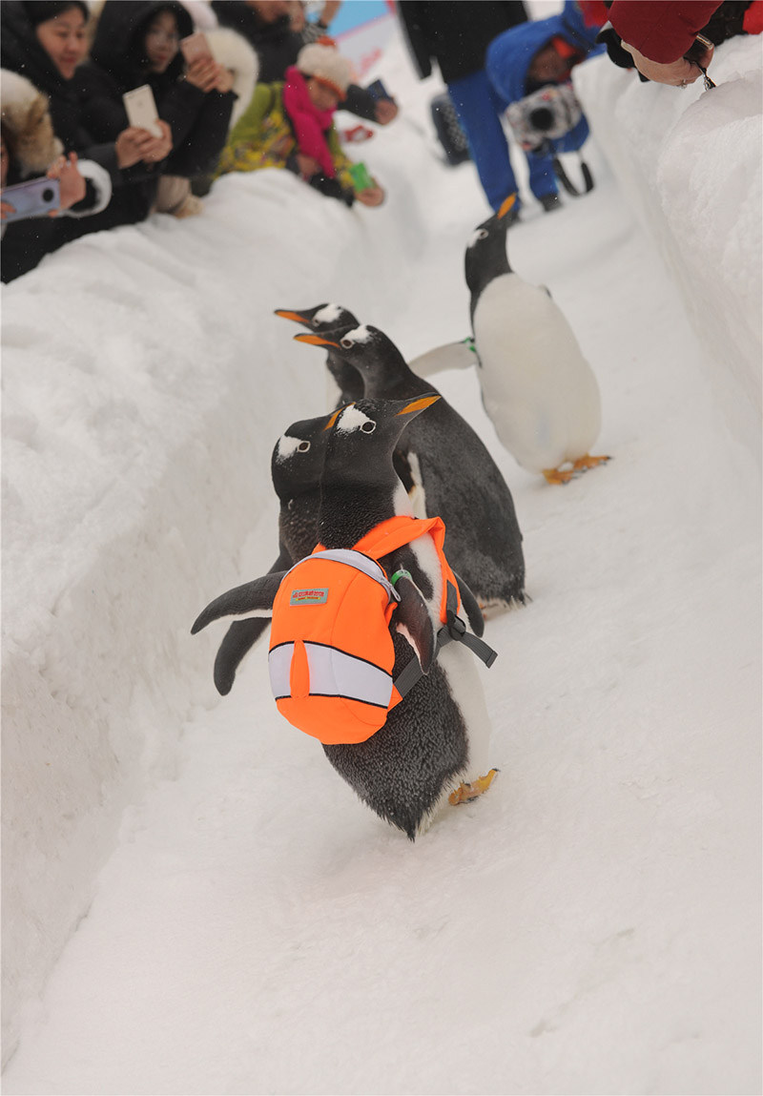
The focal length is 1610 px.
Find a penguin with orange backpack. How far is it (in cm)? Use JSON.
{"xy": [366, 662], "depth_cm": 220.6}
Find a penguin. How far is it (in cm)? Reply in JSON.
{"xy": [448, 686], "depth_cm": 233.1}
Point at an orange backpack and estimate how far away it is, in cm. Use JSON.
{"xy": [351, 634], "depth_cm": 220.7}
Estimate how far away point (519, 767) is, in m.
2.39
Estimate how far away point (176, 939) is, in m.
2.29
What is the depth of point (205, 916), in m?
2.31
